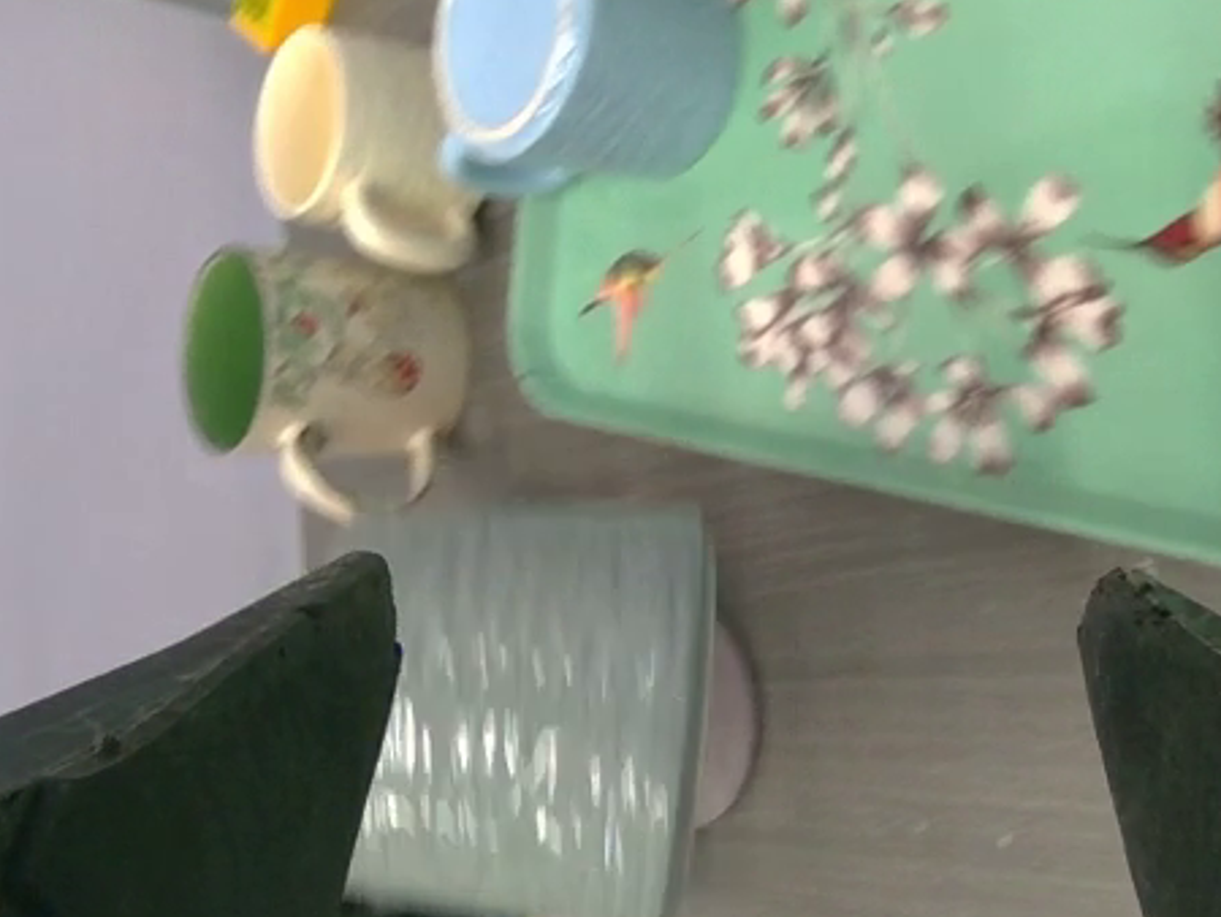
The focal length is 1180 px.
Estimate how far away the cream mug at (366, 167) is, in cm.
58.7
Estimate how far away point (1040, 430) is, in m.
0.380
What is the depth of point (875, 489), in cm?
43.1
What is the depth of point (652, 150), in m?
0.470
